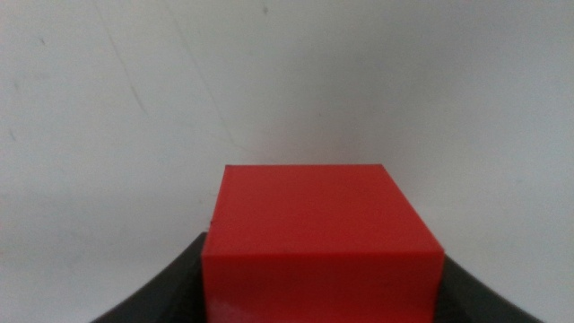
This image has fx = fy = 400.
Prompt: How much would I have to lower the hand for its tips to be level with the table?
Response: 52 millimetres

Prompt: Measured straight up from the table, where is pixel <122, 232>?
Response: 0 millimetres

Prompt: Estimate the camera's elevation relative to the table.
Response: 164 millimetres

